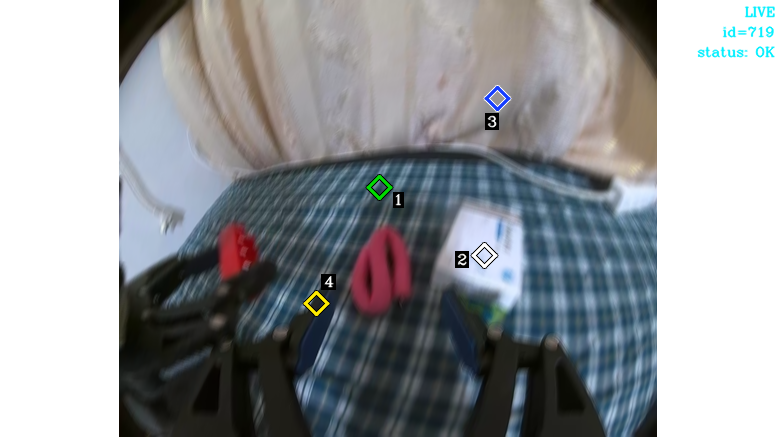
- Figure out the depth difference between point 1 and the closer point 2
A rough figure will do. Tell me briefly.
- The range offset of point 1 beyond point 2 is 15 cm.
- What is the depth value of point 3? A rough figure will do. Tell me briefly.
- Seen from the camera, point 3 lies at a depth of 20 cm.
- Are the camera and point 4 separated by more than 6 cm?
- Yes
